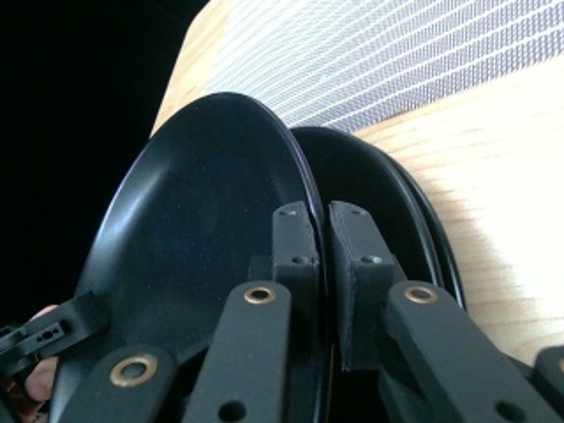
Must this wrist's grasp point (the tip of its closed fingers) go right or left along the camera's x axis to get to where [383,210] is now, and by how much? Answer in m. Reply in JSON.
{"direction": "right", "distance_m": 0.023}

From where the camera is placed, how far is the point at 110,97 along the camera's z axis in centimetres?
119.1

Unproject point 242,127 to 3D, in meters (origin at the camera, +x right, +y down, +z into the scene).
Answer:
(-0.018, -0.038, 0.175)

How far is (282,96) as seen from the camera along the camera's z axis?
0.293 meters

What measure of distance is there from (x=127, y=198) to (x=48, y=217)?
3.360ft

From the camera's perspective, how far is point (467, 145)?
15.7cm

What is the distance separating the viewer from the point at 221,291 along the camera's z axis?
17.8 centimetres

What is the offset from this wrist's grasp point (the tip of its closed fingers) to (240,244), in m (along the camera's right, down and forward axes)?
(-0.029, 0.008, 0.063)

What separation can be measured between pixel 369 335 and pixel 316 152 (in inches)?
4.02

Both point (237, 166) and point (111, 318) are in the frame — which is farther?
point (111, 318)

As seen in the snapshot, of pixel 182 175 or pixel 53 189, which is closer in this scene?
pixel 182 175

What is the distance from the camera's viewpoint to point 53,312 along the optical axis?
0.214 m

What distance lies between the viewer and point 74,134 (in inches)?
44.68

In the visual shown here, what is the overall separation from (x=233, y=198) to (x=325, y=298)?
0.106m

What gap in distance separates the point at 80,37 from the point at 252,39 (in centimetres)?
99.7

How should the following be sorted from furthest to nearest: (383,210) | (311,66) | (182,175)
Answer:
(311,66), (182,175), (383,210)

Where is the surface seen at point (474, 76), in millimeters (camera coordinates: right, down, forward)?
(84, -59, 165)

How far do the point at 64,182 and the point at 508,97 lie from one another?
1.213 m

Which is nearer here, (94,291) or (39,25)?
(94,291)

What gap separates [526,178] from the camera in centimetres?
13.4

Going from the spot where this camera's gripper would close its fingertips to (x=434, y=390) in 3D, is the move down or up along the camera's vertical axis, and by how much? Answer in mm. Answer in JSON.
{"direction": "down", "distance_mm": 18}

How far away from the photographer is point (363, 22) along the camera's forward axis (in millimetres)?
246

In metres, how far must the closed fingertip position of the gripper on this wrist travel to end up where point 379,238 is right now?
0.032

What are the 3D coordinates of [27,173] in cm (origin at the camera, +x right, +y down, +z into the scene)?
(-70.8, -10.6, 106.7)

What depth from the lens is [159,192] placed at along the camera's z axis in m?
0.231

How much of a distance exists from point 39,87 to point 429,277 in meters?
1.271

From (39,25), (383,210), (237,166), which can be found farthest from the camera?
(39,25)
